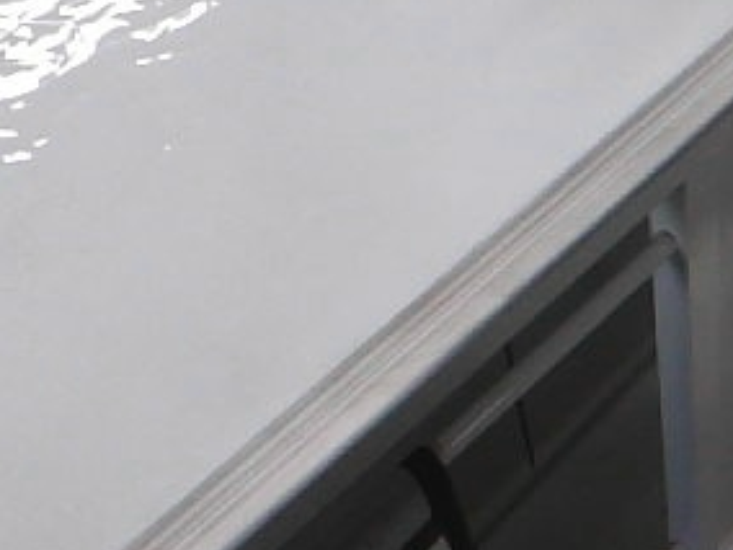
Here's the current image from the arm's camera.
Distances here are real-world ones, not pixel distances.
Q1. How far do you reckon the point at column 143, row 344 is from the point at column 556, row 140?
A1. 0.136 metres.

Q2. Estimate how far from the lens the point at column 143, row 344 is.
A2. 0.322 metres.

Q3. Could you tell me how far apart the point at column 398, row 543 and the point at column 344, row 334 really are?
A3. 0.142 metres.

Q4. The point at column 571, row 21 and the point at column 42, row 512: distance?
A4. 0.201 metres.

